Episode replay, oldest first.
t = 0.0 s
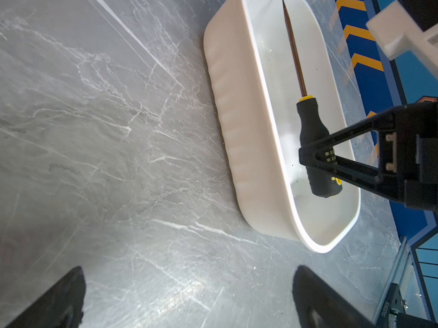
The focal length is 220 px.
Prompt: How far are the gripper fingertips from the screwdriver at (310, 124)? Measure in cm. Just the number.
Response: 18.7

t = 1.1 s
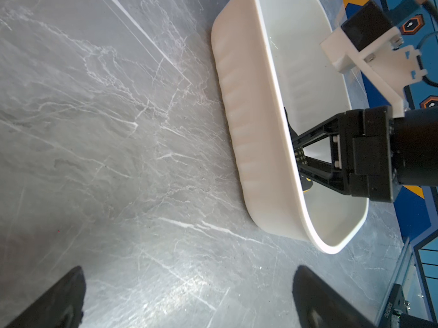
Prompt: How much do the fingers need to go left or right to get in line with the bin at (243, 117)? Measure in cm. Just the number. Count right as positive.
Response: 4.3

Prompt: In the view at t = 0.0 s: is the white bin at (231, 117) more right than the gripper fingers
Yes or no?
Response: Yes

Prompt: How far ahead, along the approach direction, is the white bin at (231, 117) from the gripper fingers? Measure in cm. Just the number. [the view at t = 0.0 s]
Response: 13.2

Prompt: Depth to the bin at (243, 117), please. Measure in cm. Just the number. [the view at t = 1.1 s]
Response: 19.1

